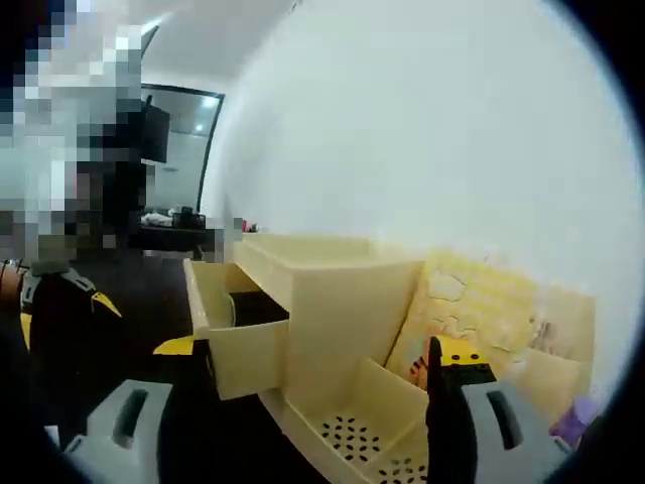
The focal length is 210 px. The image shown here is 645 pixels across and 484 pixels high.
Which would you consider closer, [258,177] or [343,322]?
[343,322]

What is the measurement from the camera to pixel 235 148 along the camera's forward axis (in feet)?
3.425

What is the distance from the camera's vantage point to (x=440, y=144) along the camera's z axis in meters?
0.230

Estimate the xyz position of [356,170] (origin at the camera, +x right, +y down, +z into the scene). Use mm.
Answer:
(61, -123, 355)

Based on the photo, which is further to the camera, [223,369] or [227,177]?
[227,177]

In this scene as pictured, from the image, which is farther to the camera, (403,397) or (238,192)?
(238,192)

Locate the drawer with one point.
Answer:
(237,323)

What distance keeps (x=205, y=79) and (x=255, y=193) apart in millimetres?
2204

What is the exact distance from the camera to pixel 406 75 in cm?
25.6

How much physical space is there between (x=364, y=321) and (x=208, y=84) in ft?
9.260

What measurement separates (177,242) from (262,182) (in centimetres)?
77.9

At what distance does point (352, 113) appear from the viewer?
362mm

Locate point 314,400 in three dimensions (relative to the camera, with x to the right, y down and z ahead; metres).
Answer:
(-0.005, 0.122, 0.130)

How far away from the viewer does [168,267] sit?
1.503 ft

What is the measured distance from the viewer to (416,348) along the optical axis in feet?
0.521

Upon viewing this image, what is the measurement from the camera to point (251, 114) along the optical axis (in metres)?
0.899

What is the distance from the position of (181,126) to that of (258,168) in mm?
2044

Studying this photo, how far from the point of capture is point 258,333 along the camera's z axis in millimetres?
96
